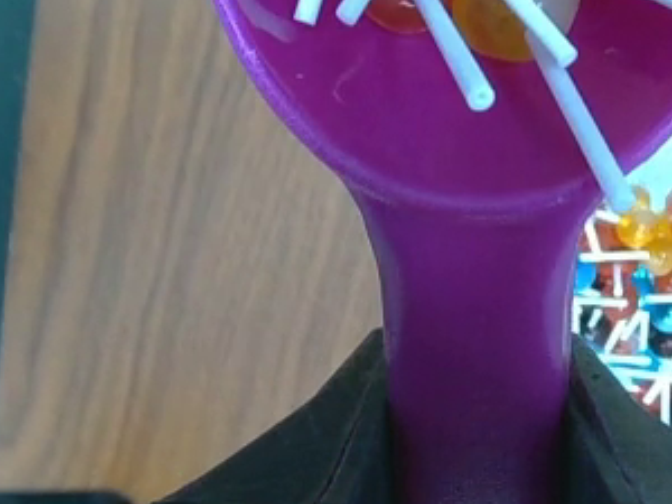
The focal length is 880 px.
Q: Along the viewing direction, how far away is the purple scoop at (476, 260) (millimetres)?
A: 92 millimetres
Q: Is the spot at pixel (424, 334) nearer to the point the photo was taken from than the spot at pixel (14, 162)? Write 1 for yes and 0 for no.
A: 1
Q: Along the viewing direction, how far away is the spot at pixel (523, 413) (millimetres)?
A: 101 millimetres
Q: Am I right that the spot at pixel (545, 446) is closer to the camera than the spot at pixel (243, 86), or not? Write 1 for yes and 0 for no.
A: 1
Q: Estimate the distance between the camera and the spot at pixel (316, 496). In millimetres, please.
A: 82 millimetres
